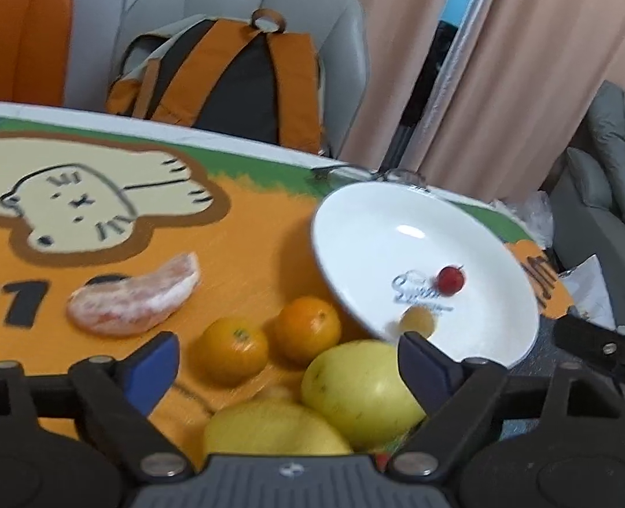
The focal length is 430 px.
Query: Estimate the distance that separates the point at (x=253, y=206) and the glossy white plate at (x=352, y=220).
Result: 89 millimetres
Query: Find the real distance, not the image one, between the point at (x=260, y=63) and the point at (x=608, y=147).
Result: 1770 millimetres
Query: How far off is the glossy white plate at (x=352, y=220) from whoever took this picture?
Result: 359 millimetres
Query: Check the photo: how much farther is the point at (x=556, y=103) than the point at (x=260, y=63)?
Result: 941 millimetres
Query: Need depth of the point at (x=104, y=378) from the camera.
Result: 86 millimetres
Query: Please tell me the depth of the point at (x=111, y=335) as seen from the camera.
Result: 236 millimetres
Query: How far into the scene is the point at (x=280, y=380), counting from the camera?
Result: 261 millimetres
